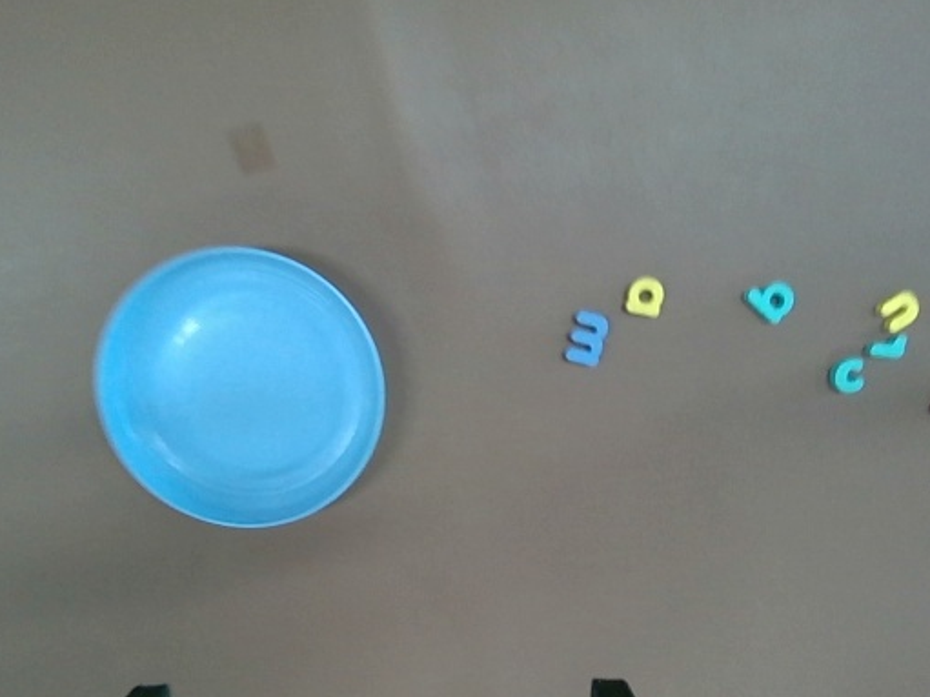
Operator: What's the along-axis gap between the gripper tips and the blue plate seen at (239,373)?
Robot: Something like 347 millimeters.
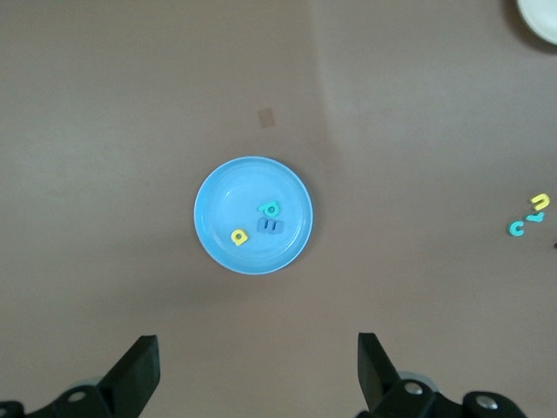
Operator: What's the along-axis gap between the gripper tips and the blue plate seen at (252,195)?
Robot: Something like 416 millimeters.
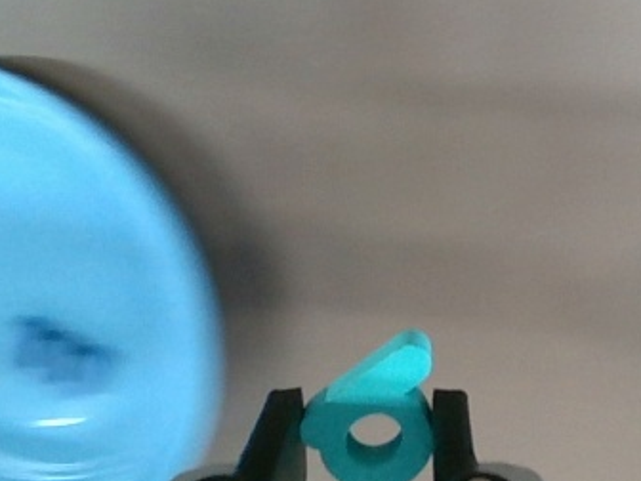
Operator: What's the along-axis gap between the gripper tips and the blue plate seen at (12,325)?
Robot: Something like 123 millimeters.
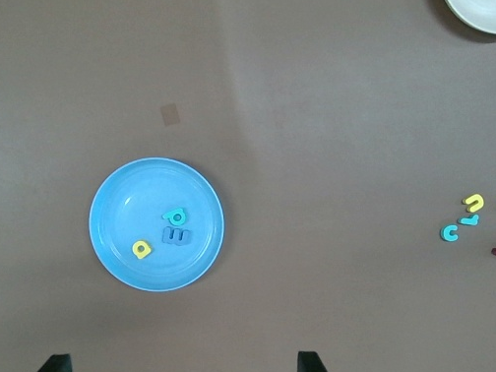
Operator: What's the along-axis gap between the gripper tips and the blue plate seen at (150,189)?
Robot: Something like 413 millimeters.
